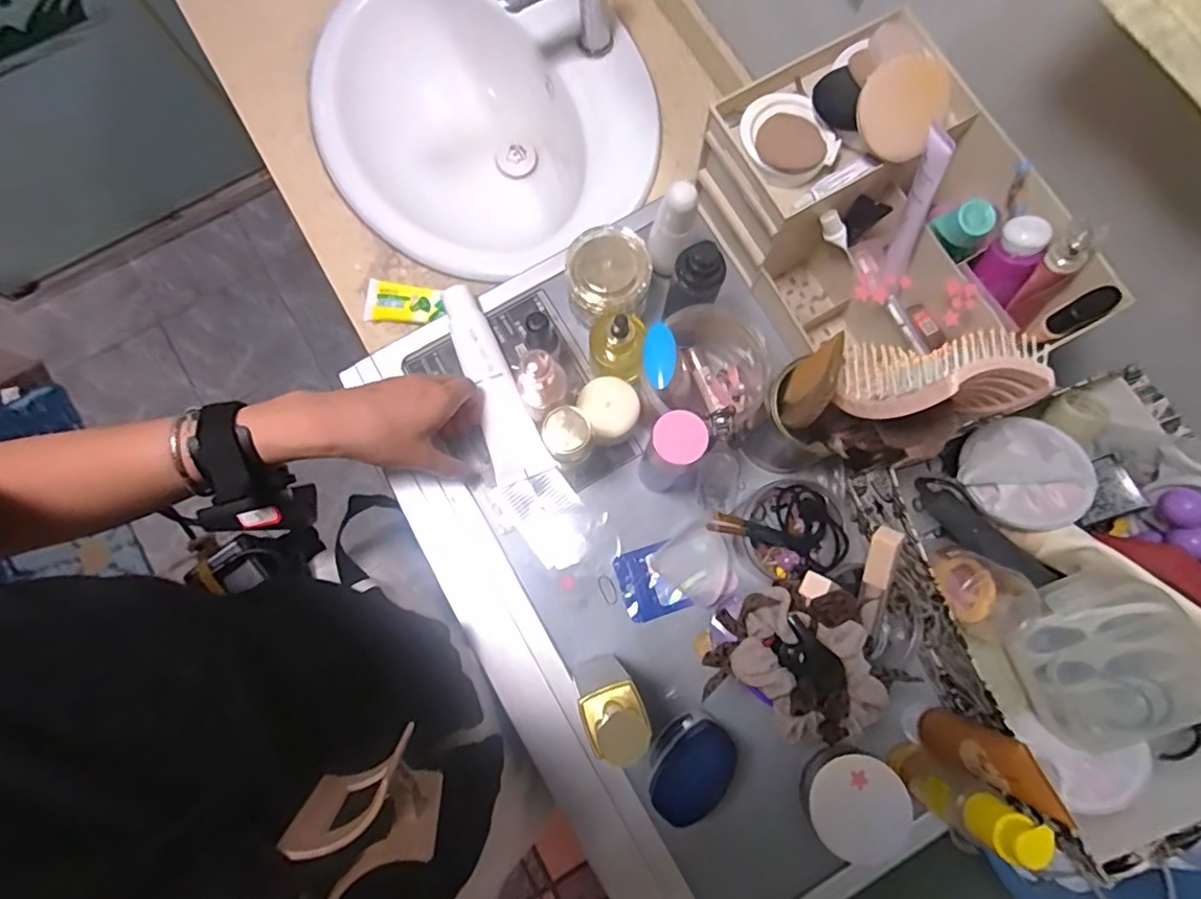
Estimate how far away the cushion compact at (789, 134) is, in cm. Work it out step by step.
Endpoints: (756, 98), (814, 177)
Actual size ≈ 7.5 cm
Apparent size = √((814 - 756)² + (177 - 98)²) = 98 px
Focal length ≈ 600 px
Distance from the camera = focal length × actual size / apparent size = 600 × 7.5 / 98 = 45.9 cm
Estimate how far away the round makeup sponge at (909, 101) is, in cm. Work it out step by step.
Endpoints: (903, 53), (903, 163)
Actual size ≈ 7.9 cm
Apparent size = 163 - 53 = 110 px
Distance from the camera = focal length × actual size / apparent size = 600 × 7.9 / 110 = 43.1 cm
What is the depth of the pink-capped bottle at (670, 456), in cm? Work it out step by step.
Endpoints: (699, 416), (642, 483)
Actual size ≈ 6.7 cm
Apparent size = √((699 - 642)² + (483 - 416)²) = 88 px
Distance from the camera = focal length × actual size / apparent size = 600 × 6.7 / 88 = 45.7 cm
